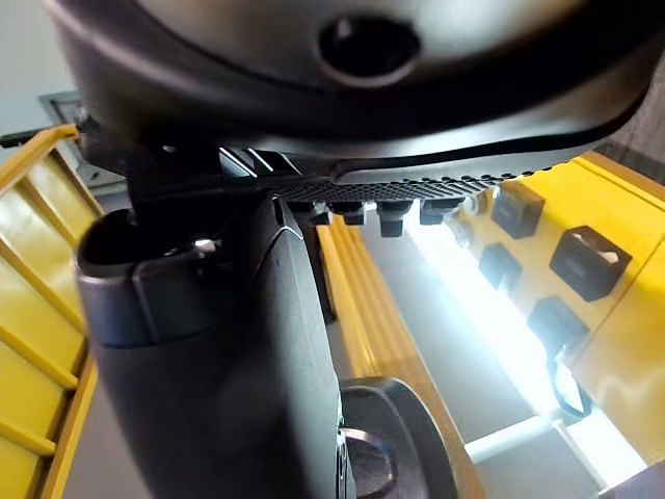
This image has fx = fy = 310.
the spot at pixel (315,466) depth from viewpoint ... 3 in
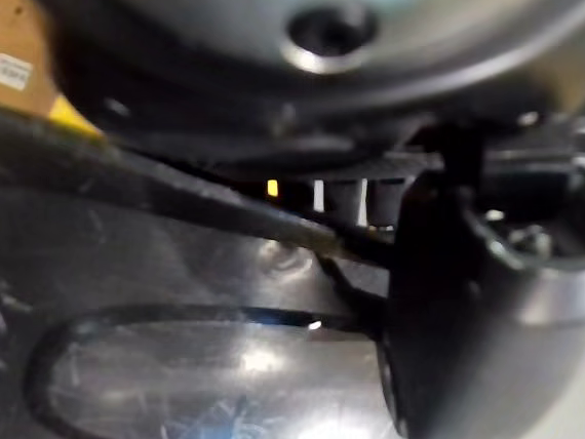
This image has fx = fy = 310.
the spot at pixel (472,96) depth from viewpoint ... 2 in
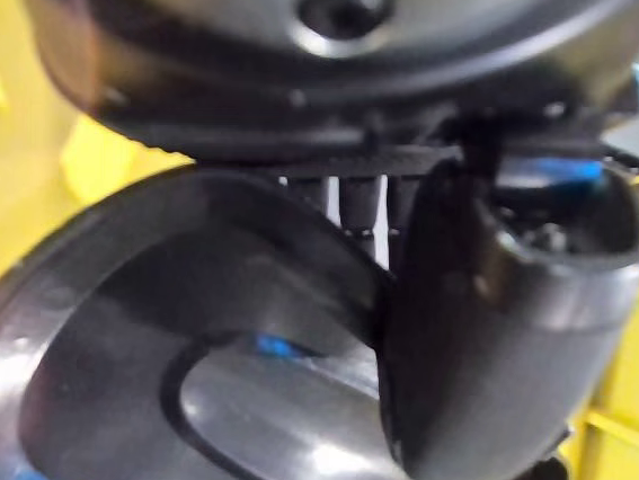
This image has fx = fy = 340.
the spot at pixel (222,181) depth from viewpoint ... 3 in
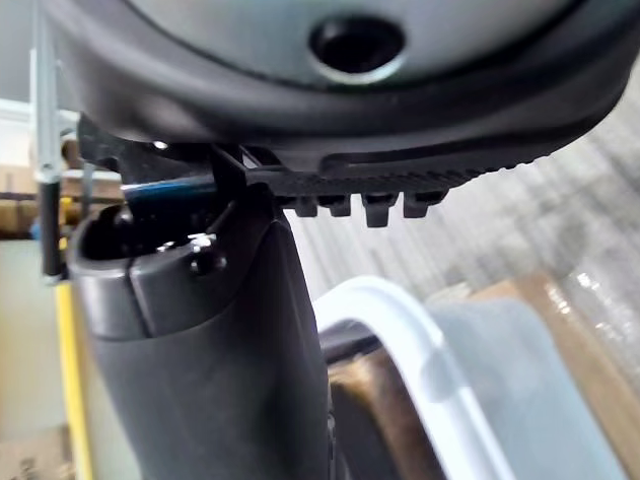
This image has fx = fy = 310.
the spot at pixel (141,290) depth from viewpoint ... 2 in
